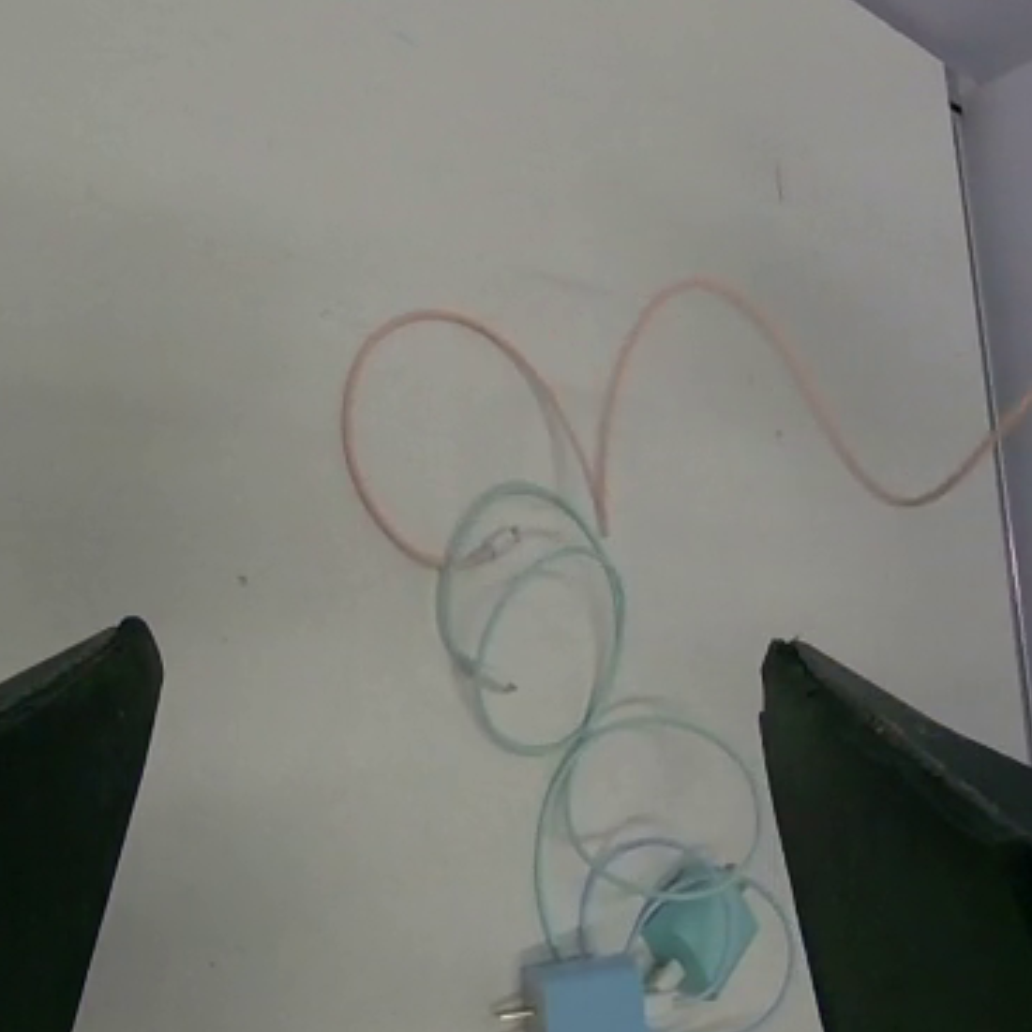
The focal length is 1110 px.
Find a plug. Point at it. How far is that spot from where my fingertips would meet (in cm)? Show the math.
Where the fingertips would meet: at (455, 658), depth ≈ 14.9 cm
Plug: at (580, 1013), depth ≈ 42.7 cm
Forward = object depth - fingertip depth = 42.7 - 14.9 = 27.8 cm
Right of the fingertips ≈ 3.8 cm
Down from the fingertips ≈ 17.2 cm
Straight-line distance = sqrt(forward^2 + right^2 + down^2) = sqrt(27.8^2 + 3.8^2 + 17.2^2) = 32.9 cm
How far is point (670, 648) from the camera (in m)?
0.535
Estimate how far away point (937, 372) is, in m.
0.759
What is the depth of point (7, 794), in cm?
10.6
